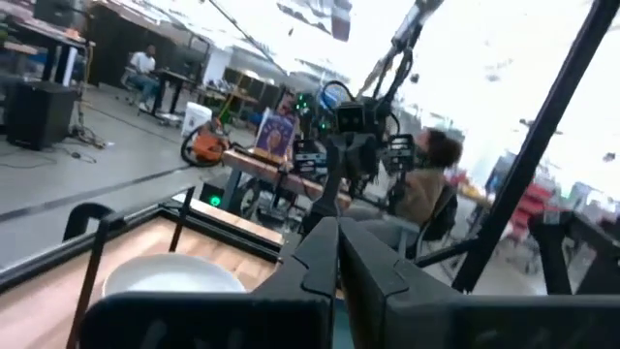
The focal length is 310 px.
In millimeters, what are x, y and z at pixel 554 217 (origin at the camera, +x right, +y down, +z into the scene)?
(642, 108, 822)

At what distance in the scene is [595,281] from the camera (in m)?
0.72

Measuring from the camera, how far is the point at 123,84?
468.2cm

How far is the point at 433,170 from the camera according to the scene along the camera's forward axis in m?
1.98

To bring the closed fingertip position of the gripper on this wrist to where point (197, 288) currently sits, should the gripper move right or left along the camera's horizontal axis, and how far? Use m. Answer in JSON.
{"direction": "left", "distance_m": 0.181}

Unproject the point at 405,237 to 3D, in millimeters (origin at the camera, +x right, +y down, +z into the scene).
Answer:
(630, 408, 2122)

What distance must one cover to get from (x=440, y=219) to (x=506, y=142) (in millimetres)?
2712

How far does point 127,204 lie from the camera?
7.968 ft

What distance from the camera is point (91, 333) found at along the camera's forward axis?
0.03 meters

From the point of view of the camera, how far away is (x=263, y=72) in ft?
15.62

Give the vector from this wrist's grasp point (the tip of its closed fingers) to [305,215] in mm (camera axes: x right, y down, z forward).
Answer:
(-26, 71, 621)

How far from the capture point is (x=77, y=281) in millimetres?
456

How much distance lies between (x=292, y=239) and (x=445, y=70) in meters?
4.01

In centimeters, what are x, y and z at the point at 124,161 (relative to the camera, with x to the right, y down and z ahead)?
(-193.4, -15.8, 320.6)

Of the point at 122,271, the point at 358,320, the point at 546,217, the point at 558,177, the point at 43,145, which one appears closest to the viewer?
the point at 358,320

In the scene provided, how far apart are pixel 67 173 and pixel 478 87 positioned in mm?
4579

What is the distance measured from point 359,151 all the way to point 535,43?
4420 millimetres

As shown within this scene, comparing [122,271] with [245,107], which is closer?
[122,271]

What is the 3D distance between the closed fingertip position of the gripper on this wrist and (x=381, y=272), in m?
0.04

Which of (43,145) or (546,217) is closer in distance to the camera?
(546,217)

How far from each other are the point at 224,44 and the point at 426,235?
159.19 inches

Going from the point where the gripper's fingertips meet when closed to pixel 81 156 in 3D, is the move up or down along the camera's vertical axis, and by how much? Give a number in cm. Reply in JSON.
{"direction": "up", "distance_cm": 21.1}

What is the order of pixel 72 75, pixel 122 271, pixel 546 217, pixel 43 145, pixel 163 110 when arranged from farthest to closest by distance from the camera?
pixel 163 110 → pixel 72 75 → pixel 43 145 → pixel 546 217 → pixel 122 271

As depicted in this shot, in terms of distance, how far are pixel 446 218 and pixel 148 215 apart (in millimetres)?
1984

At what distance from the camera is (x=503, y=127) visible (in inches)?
162.31

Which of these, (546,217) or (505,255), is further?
(505,255)

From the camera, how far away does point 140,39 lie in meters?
4.63
